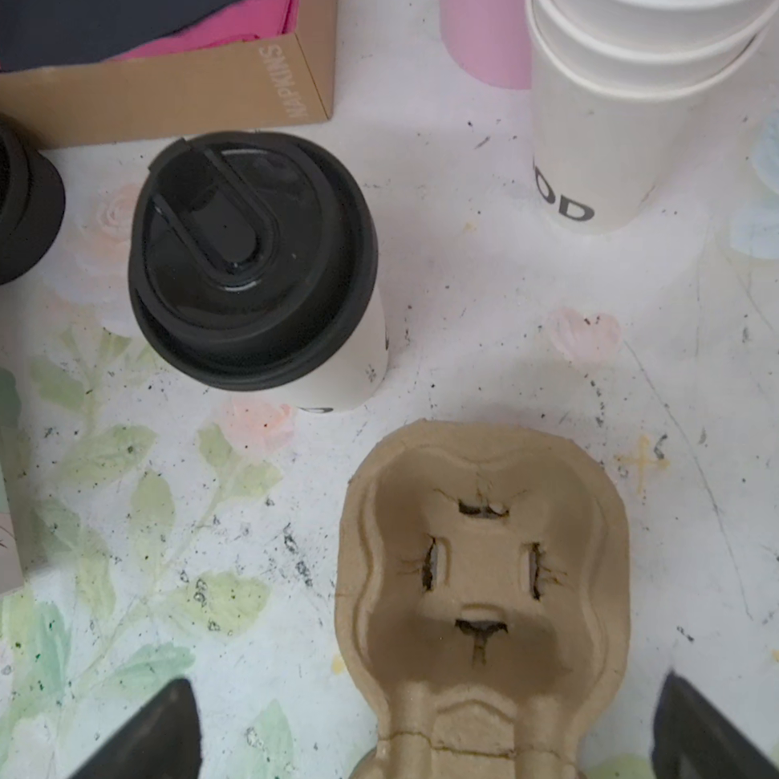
Operator: Which is farther from the tips of the gripper's fingers, the brown pulp cup carrier at pixel column 480, row 603 or the cardboard box at pixel column 256, row 82?
Robot: The cardboard box.
Operator: For the brown pulp cup carrier at pixel column 480, row 603 to end up at the black lid at pixel column 256, row 233, does it shift right or left?
Robot: Left.
Operator: The cardboard box at pixel column 256, row 82 doesn't move. Which direction in the frame, up or down, does the black lid at pixel column 256, row 233 have to travel to reach it?
Robot: Up.
Operator: Would a 2.7 inches forward shift leave the gripper's fingertips short of the black lid at pixel column 256, row 233? Answer yes or no.
Robot: Yes.
